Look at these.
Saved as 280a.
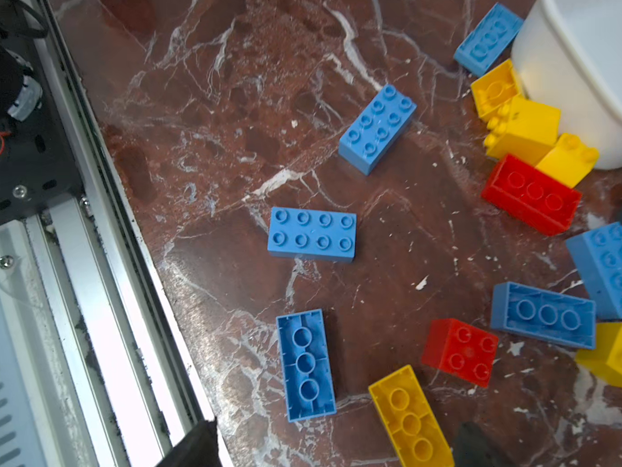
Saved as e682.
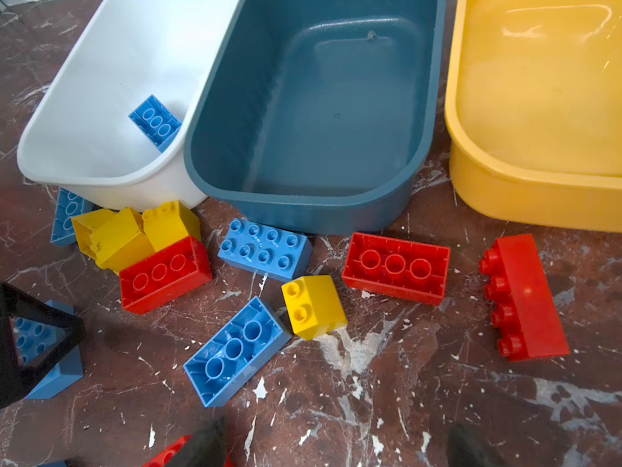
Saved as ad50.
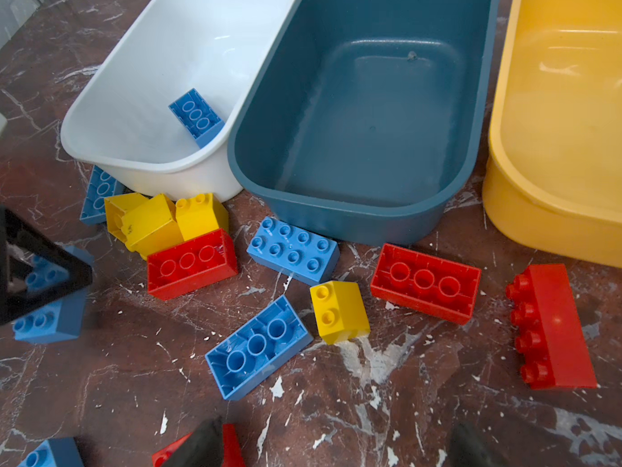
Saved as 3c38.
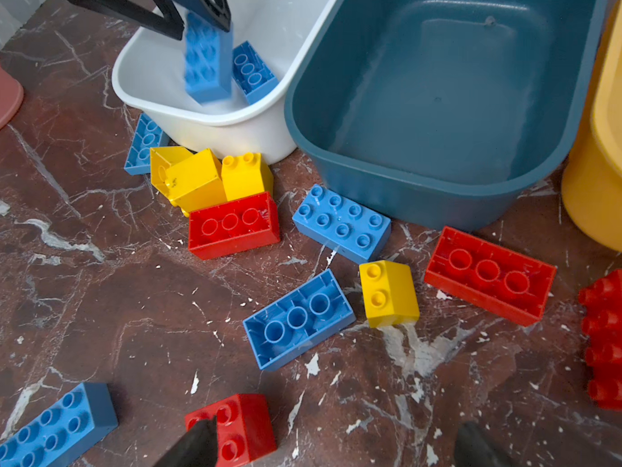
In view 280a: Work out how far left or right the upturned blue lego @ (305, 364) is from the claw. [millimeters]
left 20

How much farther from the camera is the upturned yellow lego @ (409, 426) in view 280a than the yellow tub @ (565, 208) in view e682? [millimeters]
31

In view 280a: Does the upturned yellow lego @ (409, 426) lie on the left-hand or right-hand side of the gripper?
right

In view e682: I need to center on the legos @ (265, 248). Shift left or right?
left

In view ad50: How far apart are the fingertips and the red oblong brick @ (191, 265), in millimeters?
181

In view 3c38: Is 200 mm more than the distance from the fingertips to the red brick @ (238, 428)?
Yes

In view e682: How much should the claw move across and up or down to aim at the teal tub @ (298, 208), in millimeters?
left 23, up 31

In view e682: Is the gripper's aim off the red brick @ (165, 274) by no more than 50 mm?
No

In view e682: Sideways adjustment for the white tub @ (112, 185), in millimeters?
left 161

